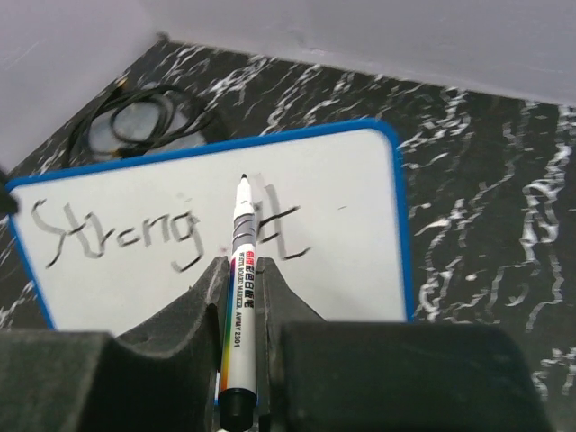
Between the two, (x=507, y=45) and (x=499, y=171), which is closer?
(x=499, y=171)

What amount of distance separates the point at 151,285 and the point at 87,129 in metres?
0.37

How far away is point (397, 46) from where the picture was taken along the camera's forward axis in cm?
54.5

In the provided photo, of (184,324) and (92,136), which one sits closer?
(184,324)

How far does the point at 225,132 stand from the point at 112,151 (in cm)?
15.7

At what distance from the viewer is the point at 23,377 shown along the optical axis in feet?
0.10

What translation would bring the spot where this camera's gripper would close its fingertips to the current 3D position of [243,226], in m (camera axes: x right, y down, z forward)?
(-0.002, -0.015, 0.018)

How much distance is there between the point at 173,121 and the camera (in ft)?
1.75

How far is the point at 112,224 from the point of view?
282mm

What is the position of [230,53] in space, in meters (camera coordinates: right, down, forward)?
(-0.104, -0.292, 0.696)

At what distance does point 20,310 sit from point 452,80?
624 mm

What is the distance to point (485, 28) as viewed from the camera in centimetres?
46.7

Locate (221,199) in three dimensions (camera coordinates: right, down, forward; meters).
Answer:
(-0.045, -0.011, 0.260)

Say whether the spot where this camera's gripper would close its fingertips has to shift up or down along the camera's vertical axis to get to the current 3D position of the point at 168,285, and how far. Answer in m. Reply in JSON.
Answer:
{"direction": "down", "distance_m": 0.034}

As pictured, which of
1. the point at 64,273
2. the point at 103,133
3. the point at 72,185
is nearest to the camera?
the point at 72,185

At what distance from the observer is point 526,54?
0.46m

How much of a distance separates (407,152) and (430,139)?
0.03 m

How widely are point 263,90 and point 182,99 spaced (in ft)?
0.42

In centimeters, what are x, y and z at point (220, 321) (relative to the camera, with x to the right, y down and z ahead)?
(-1.5, 2.3, 8.2)

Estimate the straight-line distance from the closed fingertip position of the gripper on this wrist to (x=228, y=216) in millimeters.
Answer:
119

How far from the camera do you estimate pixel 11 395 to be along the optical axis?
2.8 centimetres

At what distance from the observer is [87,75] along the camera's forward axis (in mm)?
737

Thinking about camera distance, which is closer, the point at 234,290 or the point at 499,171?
the point at 234,290

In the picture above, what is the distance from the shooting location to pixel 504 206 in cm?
40.6

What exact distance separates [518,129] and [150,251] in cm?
42.6

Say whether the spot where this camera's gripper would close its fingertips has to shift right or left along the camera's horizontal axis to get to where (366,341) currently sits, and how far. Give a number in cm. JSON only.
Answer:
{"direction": "right", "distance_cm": 2.4}

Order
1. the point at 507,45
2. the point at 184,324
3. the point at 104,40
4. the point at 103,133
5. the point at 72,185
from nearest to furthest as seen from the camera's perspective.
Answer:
the point at 184,324 < the point at 72,185 < the point at 507,45 < the point at 103,133 < the point at 104,40
